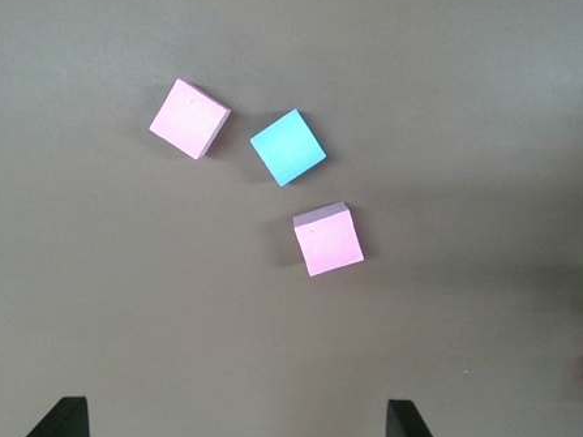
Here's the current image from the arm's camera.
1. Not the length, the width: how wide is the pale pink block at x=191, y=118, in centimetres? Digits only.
6.5
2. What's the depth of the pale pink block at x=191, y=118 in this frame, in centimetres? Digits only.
53.4
